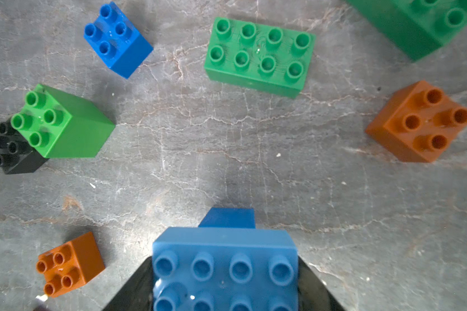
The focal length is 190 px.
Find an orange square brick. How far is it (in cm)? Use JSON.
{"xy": [70, 264], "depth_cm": 13.8}
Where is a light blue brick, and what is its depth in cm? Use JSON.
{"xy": [225, 272], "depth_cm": 8.1}
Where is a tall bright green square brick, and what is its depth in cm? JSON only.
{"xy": [59, 120], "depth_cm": 11.3}
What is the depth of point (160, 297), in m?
0.08
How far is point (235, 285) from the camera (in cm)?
8.0
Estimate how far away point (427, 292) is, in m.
0.12
